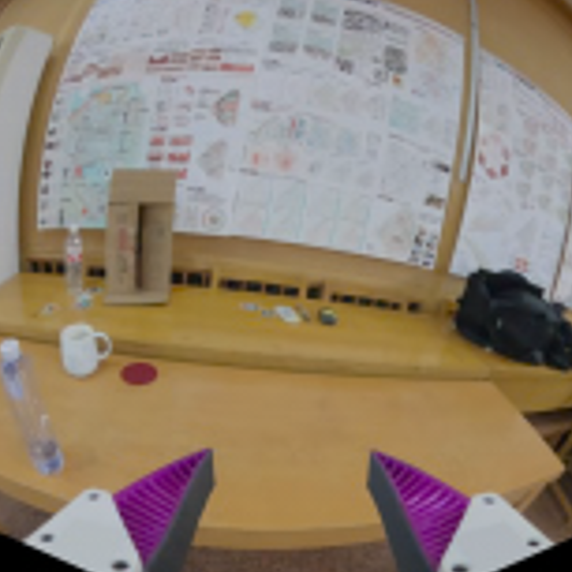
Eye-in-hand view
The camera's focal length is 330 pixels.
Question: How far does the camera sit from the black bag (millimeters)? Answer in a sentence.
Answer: I'd say 953 millimetres.

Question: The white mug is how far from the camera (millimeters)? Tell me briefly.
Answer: Approximately 599 millimetres.

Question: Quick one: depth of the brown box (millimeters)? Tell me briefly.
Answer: About 987 millimetres from the camera.

